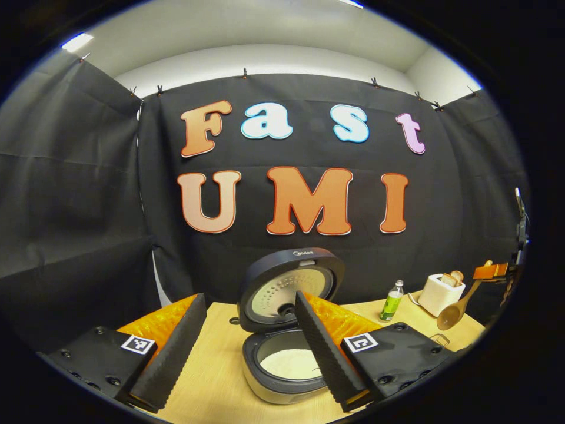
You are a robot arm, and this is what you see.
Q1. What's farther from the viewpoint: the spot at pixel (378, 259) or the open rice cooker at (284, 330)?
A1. spot at pixel (378, 259)

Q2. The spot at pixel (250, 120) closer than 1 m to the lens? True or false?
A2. True

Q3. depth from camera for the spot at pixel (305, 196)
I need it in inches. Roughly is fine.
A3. 30

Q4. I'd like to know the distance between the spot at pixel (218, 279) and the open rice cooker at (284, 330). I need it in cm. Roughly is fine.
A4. 56

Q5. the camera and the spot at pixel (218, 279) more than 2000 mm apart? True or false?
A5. False

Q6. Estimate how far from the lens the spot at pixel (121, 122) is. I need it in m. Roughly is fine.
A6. 0.58

